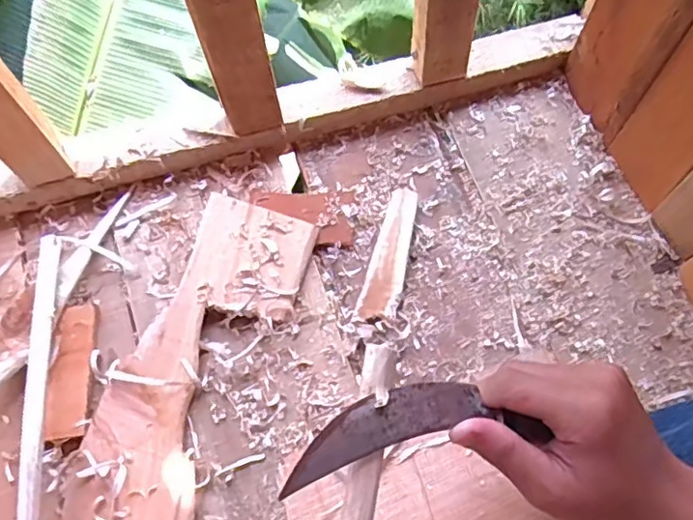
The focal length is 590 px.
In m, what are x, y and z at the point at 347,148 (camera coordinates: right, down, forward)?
(0.002, -0.120, 0.635)

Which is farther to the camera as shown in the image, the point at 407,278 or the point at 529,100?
the point at 529,100

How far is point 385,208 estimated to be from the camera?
607 mm

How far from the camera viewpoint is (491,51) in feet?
2.077

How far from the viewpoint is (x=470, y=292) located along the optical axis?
1.865 feet

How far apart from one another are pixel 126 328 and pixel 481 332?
33.4cm

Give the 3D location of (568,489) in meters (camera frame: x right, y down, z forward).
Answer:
(0.102, 0.106, 0.264)

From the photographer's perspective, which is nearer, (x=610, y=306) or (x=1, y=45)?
(x=610, y=306)

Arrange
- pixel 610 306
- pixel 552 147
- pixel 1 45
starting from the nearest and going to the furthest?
pixel 610 306
pixel 552 147
pixel 1 45

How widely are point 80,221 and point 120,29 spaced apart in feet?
2.619

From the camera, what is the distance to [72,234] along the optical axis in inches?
23.77

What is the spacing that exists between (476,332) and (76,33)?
1112 millimetres

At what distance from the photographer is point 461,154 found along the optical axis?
0.624 meters

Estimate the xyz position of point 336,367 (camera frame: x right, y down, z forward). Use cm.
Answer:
(-0.8, 9.9, 54.0)

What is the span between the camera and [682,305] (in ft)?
1.798

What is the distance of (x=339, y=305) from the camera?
1.856 feet

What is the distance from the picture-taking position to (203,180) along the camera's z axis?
0.617 meters

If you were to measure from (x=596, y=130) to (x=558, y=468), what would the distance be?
452 mm

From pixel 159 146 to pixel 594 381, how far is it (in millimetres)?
481

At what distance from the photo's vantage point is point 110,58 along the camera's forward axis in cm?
126.5

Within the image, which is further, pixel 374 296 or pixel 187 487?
pixel 374 296

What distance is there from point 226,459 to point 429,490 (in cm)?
22.8

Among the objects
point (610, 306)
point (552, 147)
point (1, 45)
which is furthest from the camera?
point (1, 45)
